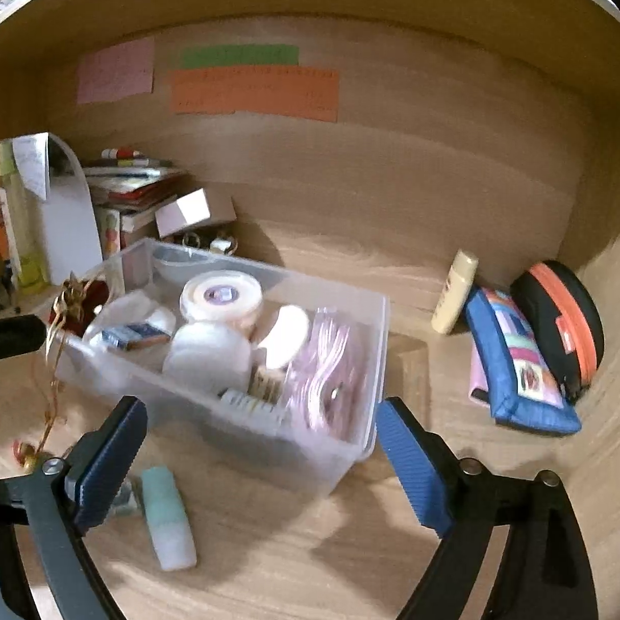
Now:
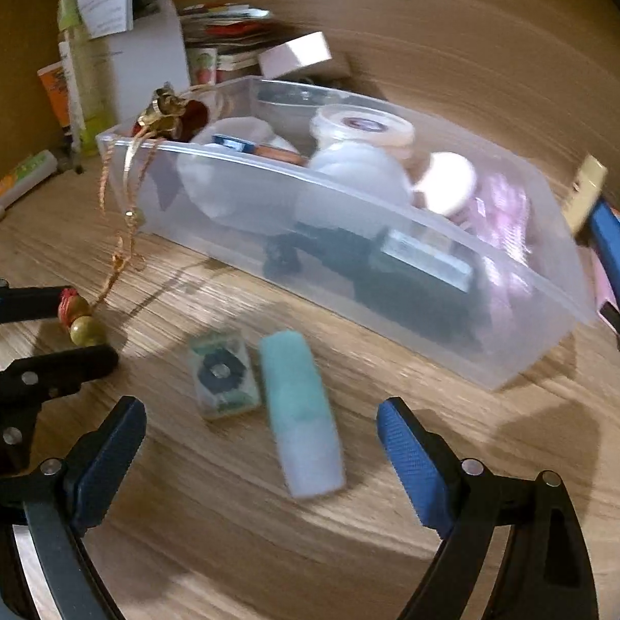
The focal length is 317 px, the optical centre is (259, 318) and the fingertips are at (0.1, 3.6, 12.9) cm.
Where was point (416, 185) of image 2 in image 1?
[261, 342]
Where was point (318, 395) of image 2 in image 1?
[178, 507]
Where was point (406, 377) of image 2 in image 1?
[247, 493]
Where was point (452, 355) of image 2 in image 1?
[281, 476]
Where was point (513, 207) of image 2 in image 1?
[329, 357]
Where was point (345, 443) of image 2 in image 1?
[197, 537]
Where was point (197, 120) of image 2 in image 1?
[97, 298]
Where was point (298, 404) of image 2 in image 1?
[165, 513]
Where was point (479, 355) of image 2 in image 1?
[300, 477]
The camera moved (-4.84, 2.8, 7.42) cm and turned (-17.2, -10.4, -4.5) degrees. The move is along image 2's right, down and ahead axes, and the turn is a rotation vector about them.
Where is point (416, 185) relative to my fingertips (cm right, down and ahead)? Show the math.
In image 1: (261, 342)
Lens distortion: too large to triangulate
Estimated depth ≈ 16.2 cm
Right of the camera ≈ 9.5 cm
Down from the camera ≈ -8.0 cm
Offset = (right, down, depth) − fingertips = (9.5, -8.0, 16.2) − (0.1, 3.6, 12.9) = (9.4, -11.6, 3.3) cm
Would the fingertips close on that exact spot? no
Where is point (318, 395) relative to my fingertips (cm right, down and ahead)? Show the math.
In image 1: (178, 507)
Lens distortion: too large to triangulate
Estimated depth ≈ 12.1 cm
Right of the camera = (x − centre x) × depth ÷ focal length = (318 − 259) × 12.1 ÷ 317 = 2.3 cm
Down from the camera = (y − centre y) × depth ÷ focal length = (395 − 318) × 12.1 ÷ 317 = 2.9 cm
Offset = (right, down, depth) − fingertips = (2.3, 2.9, 12.1) − (0.1, 3.6, 12.9) = (2.2, -0.7, -0.8) cm
Would the fingertips close on that exact spot? maybe
